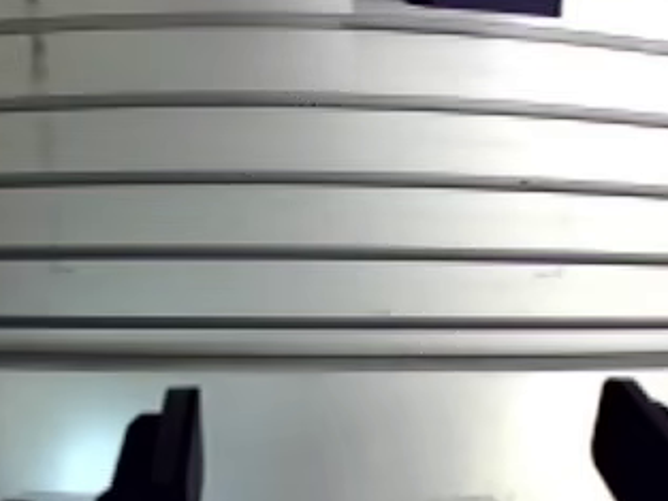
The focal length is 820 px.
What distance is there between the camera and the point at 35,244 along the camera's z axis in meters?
0.515

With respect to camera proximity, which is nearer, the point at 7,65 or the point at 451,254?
the point at 7,65

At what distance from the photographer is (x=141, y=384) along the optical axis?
538 mm

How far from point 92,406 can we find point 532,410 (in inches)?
12.50

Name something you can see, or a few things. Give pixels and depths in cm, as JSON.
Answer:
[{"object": "table", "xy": [383, 220], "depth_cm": 53.4}]

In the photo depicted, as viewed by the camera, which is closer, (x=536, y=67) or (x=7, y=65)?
(x=7, y=65)

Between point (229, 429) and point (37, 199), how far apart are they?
0.208 meters

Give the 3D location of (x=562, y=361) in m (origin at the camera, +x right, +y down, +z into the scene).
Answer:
(0.168, 0.079, 0.579)

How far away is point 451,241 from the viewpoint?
0.543 metres

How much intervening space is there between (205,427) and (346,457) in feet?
0.344

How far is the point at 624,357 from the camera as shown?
1.909 feet

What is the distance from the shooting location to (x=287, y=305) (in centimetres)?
54.7

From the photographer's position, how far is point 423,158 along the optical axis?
20.57 inches

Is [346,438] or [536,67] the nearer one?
[536,67]

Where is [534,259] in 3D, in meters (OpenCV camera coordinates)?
(0.139, 0.005, 0.556)

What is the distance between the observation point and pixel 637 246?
55.7cm

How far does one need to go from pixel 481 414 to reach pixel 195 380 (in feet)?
0.680

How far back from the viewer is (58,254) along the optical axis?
0.522 metres
